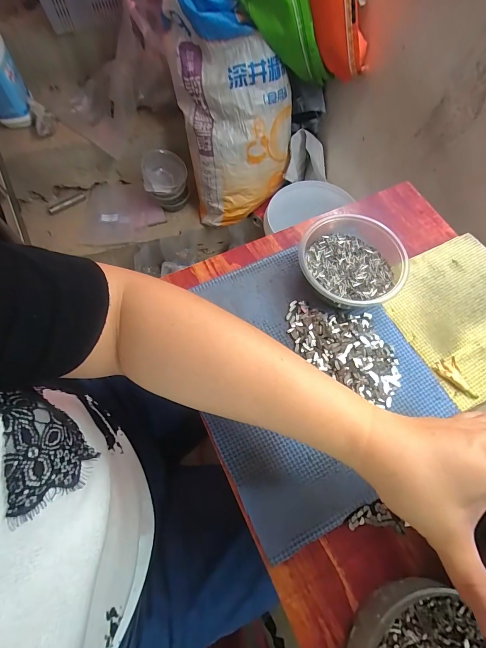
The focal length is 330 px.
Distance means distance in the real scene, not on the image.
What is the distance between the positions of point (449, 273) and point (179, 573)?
0.475 metres

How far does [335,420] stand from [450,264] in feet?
1.017

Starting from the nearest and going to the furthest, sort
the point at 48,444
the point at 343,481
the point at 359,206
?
the point at 48,444 → the point at 343,481 → the point at 359,206

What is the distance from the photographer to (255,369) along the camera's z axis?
0.230 meters

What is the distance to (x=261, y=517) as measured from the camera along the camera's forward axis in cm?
29.1

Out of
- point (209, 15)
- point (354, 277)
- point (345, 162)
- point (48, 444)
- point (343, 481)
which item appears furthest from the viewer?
point (345, 162)

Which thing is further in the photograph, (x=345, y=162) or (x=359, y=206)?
(x=345, y=162)

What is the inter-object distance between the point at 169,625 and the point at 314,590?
0.180 metres

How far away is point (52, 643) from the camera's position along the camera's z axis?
0.180 m

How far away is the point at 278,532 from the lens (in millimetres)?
285

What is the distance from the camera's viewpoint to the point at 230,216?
1025 mm

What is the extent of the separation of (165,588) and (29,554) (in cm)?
21.6

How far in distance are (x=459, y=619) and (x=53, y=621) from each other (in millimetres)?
303

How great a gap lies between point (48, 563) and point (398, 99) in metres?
0.993

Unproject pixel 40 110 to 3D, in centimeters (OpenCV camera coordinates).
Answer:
(-62.4, -65.5, 100.7)

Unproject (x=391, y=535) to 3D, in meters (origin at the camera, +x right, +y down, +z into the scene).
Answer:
(0.133, 0.190, 0.294)

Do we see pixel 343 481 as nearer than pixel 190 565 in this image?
Yes

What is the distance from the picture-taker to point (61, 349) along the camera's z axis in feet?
0.717

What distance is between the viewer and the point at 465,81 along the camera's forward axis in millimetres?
567

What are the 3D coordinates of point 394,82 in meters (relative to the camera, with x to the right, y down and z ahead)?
(0.354, -0.565, 0.767)

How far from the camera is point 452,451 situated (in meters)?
0.201

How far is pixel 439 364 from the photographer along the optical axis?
350 millimetres

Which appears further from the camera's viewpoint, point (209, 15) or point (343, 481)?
point (209, 15)
